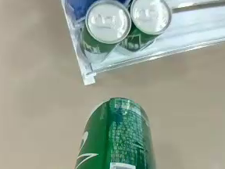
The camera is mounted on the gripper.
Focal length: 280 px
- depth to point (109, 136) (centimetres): 15
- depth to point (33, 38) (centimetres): 43
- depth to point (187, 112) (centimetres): 47
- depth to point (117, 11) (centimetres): 31
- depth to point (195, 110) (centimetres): 47
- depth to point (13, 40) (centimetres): 43
